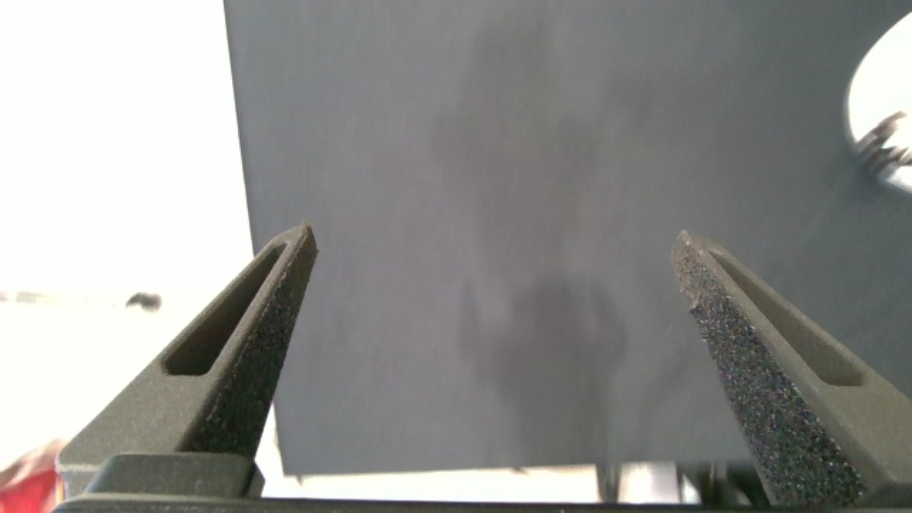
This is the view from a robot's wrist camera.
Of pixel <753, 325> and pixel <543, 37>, pixel <543, 37> is lower.
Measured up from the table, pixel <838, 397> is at 0.307 meters.
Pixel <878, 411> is 0.308 meters above the table.
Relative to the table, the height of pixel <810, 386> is 0.306 meters.
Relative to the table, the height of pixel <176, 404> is 0.331 meters.
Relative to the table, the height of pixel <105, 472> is 0.340 meters.
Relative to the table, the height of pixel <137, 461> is 0.338 meters.
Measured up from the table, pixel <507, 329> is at 0.000 meters.
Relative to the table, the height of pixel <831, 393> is 0.306 meters.
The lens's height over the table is 0.393 meters.
